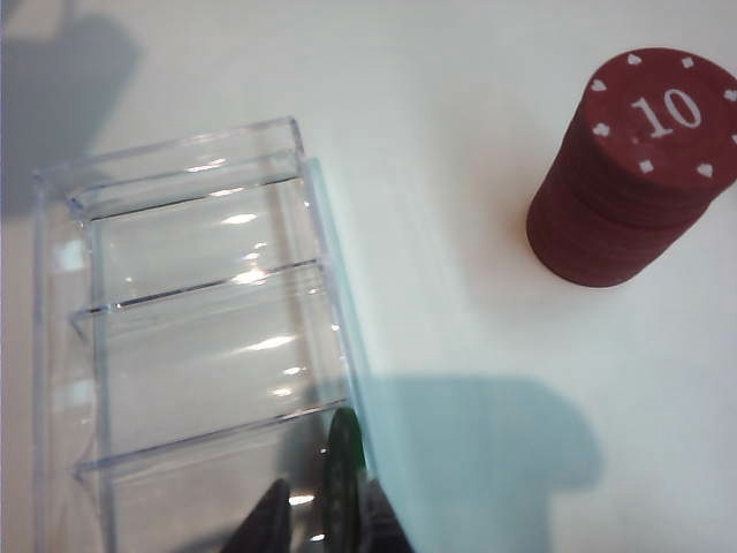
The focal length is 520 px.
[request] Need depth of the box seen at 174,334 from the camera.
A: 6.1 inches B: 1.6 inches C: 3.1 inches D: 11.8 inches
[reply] A
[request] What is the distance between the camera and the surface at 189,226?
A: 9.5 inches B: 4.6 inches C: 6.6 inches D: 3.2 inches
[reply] C
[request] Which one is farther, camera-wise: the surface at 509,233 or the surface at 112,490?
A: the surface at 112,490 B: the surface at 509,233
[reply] B
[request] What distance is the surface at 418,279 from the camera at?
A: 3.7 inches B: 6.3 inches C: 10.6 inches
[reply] B
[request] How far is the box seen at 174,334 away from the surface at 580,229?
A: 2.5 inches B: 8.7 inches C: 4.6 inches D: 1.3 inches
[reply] C
